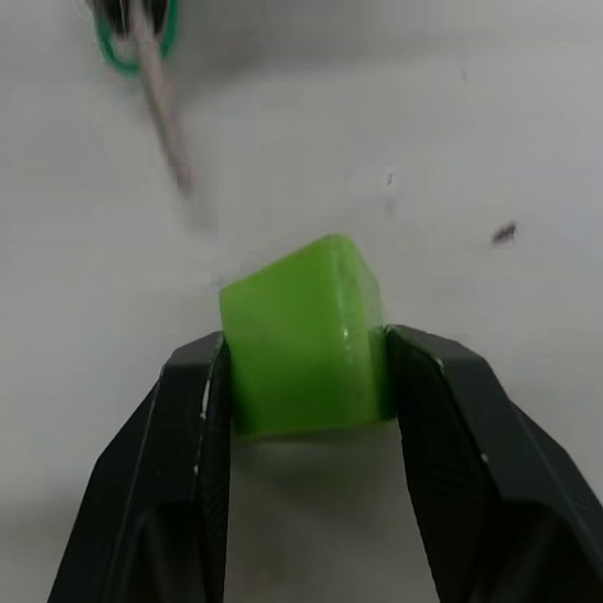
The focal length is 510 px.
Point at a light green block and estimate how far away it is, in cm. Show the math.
Location: (302, 319)
Endpoints: (293, 253), (316, 430)
Size in the image = √((316 − 293)² + (430 − 253)²) = 178 px
Actual size ≈ 2.9 cm
Depth = focal length × actual size ÷ size in the image = 510 × 2.9 ÷ 178 = 8.3 cm
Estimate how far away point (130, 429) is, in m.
0.068
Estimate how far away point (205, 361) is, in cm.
7.9
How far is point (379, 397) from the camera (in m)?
0.083
